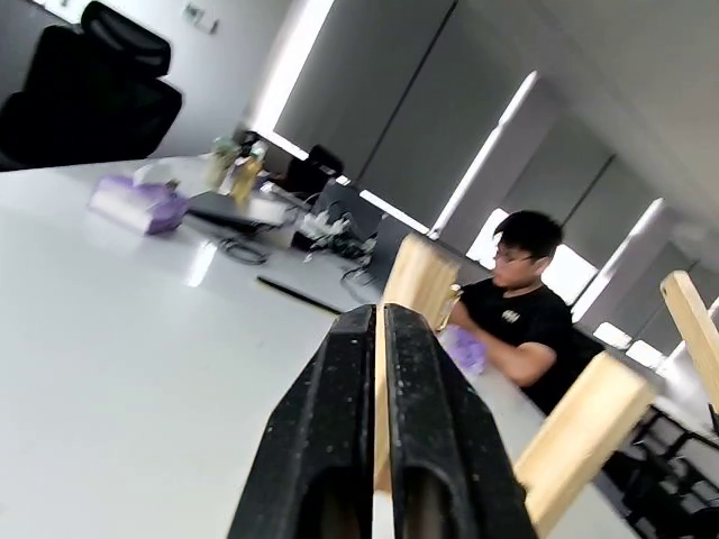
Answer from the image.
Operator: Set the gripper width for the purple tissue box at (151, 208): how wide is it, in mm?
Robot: Roughly 76 millimeters.
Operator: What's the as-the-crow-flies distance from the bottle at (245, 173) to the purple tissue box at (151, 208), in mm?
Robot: Roughly 609 millimeters in a straight line.
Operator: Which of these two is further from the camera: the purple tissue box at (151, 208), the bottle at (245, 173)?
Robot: I think the bottle.
